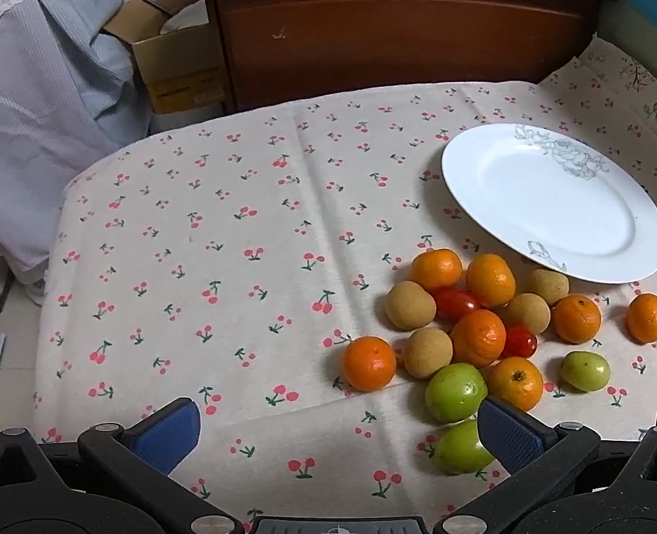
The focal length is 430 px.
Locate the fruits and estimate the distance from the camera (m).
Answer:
[476,336], 0.221 m

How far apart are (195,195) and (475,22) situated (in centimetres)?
35.8

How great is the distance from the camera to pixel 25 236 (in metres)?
0.544

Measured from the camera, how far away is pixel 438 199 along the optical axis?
33.0cm

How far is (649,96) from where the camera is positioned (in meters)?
0.331

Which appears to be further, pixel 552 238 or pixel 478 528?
pixel 552 238

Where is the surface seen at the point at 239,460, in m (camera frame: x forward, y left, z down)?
(0.207, 0.048, 0.101)

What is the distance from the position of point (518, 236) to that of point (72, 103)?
1.847 ft

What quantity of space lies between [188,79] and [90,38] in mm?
167

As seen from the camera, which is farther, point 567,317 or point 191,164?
point 191,164

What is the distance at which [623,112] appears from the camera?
1.202 feet

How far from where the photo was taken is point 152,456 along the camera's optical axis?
0.344ft

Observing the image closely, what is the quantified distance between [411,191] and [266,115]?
0.178 m

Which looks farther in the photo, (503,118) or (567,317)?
(503,118)

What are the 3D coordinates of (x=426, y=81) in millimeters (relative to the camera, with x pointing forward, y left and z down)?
(472, -115, -224)

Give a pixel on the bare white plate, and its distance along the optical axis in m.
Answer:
[557,205], 0.312 m

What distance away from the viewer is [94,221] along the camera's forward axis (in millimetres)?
338

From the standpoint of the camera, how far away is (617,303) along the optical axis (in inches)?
10.02

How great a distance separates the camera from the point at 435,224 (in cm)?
31.2
